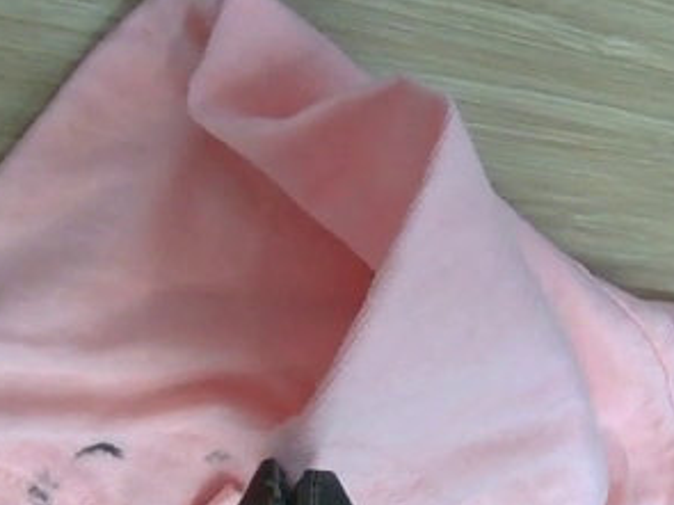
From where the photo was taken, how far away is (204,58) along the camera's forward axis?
7.22 inches

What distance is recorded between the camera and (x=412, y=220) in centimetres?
16.2

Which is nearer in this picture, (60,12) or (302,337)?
(60,12)

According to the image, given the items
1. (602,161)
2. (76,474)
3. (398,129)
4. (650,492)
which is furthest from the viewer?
(650,492)

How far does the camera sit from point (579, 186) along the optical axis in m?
0.243

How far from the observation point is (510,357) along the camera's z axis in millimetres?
189

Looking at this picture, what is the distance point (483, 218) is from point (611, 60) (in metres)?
0.088

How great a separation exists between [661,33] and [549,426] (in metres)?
0.106

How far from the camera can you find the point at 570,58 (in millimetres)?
230

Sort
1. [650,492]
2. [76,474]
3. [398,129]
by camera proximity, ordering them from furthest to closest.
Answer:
[650,492] → [76,474] → [398,129]

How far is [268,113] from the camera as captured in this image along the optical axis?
0.620ft

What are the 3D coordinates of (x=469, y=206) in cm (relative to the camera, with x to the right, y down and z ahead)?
(2.4, -0.8, 16.7)

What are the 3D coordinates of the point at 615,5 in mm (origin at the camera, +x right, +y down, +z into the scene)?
(68, -60, 231)

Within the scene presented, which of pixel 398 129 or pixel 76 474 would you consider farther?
pixel 76 474

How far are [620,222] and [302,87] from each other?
0.109 m

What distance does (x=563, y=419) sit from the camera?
21.2cm

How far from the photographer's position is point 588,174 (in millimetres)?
243

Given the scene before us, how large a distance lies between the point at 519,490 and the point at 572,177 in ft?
0.273

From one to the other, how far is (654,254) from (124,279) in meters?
0.153

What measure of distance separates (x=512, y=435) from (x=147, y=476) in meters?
0.089

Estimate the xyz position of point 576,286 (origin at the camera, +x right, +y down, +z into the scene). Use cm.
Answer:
(6.4, 1.0, 24.3)

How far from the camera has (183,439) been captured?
21.6 cm

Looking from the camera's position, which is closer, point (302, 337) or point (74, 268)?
point (74, 268)
